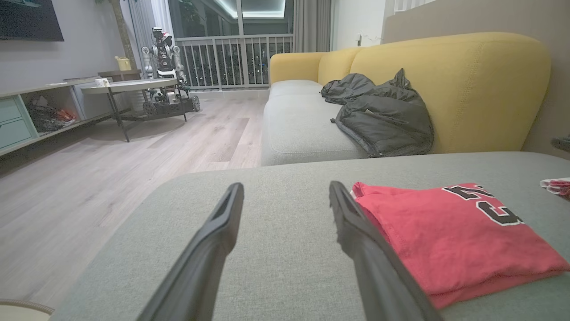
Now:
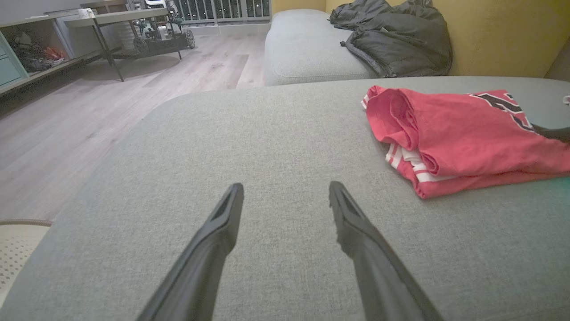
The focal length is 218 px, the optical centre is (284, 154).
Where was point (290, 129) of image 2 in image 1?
[281, 225]
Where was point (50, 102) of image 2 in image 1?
[54, 161]
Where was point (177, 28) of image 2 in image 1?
[185, 94]
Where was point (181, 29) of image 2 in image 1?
[188, 94]
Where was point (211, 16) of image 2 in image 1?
[216, 83]
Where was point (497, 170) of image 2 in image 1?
[474, 280]
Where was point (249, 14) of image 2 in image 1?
[250, 81]
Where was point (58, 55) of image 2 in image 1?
[70, 117]
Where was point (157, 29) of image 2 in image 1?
[166, 94]
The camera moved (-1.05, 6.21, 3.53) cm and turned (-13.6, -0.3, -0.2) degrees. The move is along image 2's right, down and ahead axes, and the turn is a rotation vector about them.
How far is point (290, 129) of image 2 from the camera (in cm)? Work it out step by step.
Same point in image 1: (281, 225)
Lens distortion: small
Corrected for the turn = (281, 225) rotated by (13.6, 0.3, 0.2) degrees = (282, 171)
Shift in y = 171 - 129 = 42 px
Pixels from centre = 171 - 154 = 17 px
Depth = (focal length * move down - pixels from centre * move ahead) / shift = (218 * 6.21 - 17 * 3.53) / 42 = (1353.78 - 60.01) / 42 = 1293.77 / 42 = 30.8 cm
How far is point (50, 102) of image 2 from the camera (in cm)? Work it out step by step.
Same point in image 1: (54, 161)
Lens distortion: too large to triangulate
Depth by eye: about 157.1 cm
